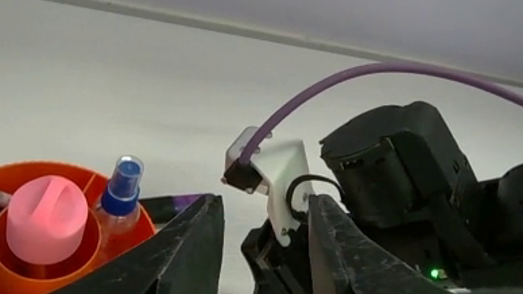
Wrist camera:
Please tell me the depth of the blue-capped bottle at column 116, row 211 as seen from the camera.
The depth is 34.5 cm.

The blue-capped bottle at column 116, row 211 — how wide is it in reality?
Around 2.6 cm, I'd say.

